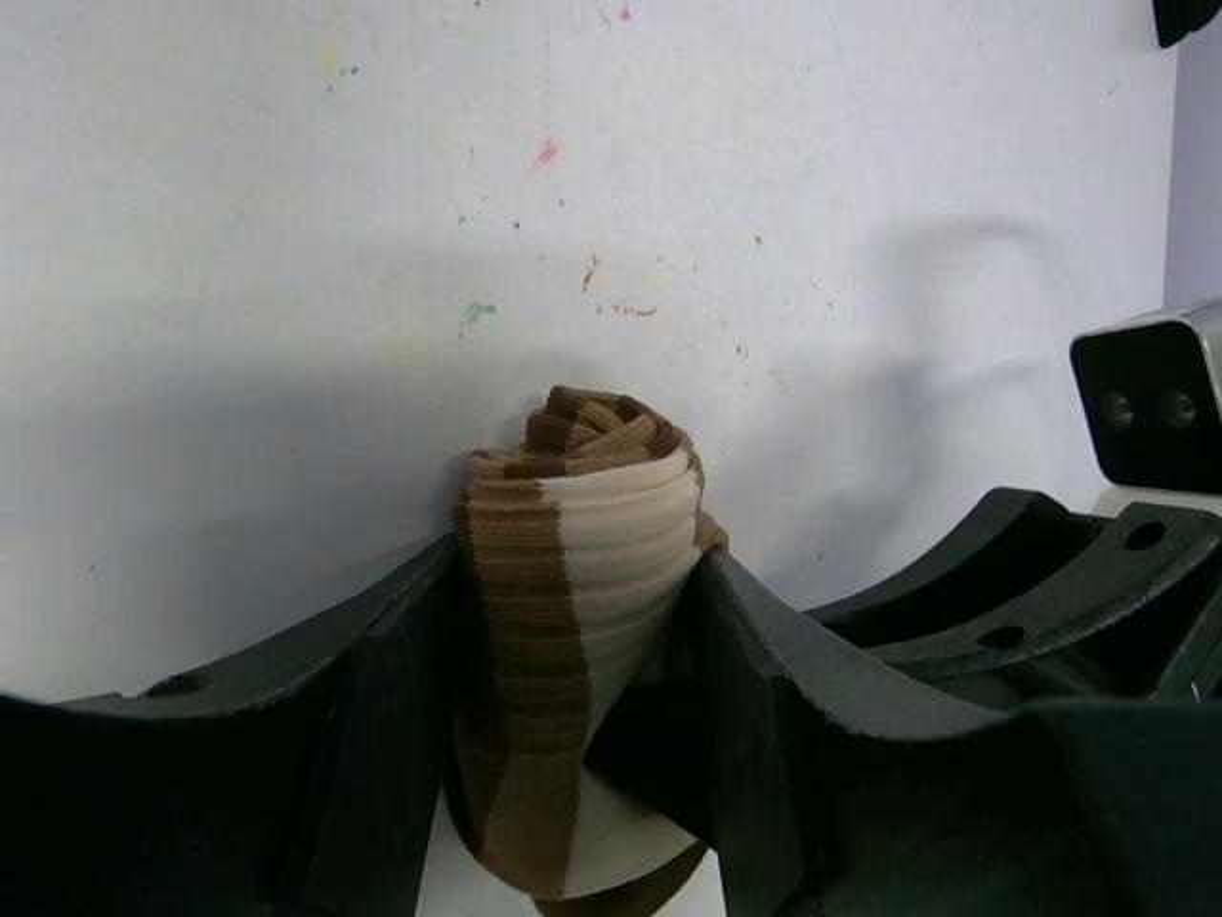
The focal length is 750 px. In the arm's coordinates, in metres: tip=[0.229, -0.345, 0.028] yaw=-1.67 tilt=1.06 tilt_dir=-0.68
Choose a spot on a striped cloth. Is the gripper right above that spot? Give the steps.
Striped cloth: pixel (583, 526)
Spot straight below the gripper: (578, 552)
Gap right in the image ~ -0.015 m
Gap up in the image ~ 0.009 m
Image right, in the arm's axes = (cos(yaw), sin(yaw)) = (cos(-1.67), sin(-1.67)) = (-0.099, -0.995)
Image up, in the arm's axes = (-sin(yaw), cos(yaw)) = (0.995, -0.099)
Move = gap right * image right + gap up * image up = -0.015 * (-0.099, -0.995) + 0.009 * (0.995, -0.099) = (0.010, 0.014) m
Target = tip + move = (0.229, -0.345) + (0.010, 0.014) = (0.239, -0.331) m
Length of the move = sqrt(0.010**2 + 0.014**2) = 0.017 m
Lined up (within 0.02 m)? 0.017 < 0.02, so yes
